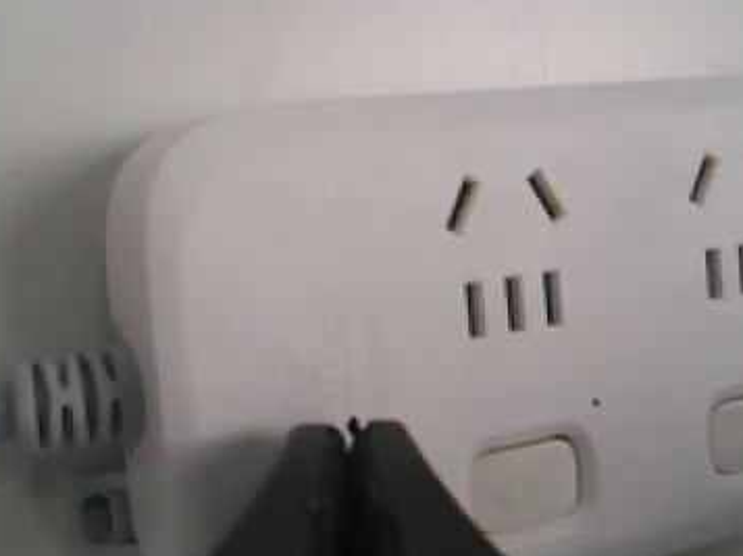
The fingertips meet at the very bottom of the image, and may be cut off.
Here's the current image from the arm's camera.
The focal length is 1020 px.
the power strip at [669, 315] left/right from fingers - Right 5 centimetres
approach-axis distance from the fingertips to the power strip - 4 centimetres
the power strip up/down offset (gripper frame) - Up 1 centimetre
